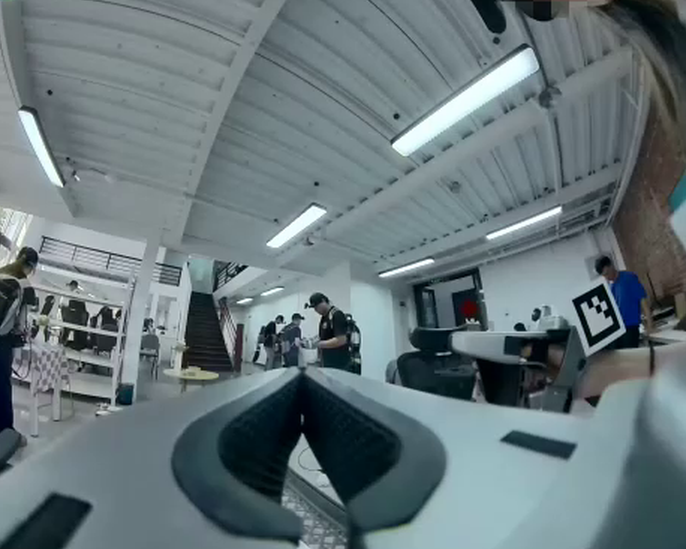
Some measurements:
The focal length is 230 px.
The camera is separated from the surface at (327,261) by 4.77 meters.
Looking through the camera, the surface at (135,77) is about 0.89 meters away.
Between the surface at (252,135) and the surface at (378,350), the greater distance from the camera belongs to the surface at (378,350).
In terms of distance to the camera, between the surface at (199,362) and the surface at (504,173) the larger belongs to the surface at (199,362).
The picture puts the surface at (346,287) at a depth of 4.58 meters.
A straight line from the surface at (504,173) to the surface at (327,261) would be 3.46 meters long.
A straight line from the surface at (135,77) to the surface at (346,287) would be 4.39 meters long.
